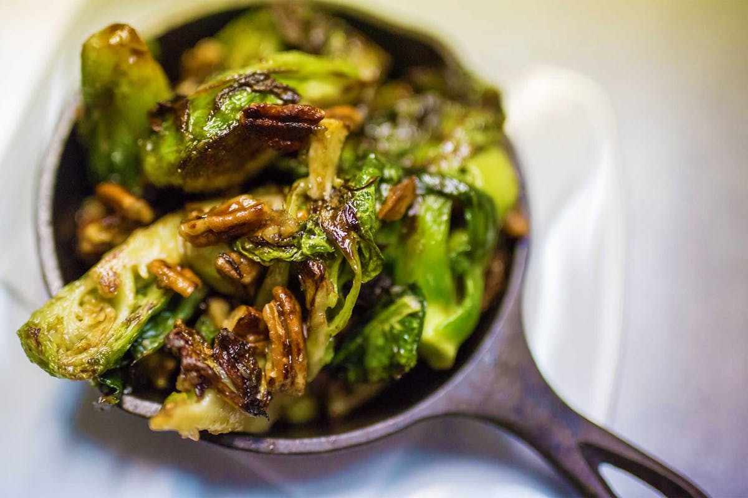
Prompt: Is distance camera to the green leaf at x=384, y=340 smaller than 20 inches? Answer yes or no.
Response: yes

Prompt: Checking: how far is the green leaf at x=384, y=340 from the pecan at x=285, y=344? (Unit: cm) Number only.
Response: 3.1

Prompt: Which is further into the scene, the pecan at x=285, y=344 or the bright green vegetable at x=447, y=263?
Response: bright green vegetable

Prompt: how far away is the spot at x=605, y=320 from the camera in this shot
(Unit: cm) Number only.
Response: 26.3

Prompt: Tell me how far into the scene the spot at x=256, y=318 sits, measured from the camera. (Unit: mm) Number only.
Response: 192

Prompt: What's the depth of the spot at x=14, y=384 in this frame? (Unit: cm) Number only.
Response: 23.6

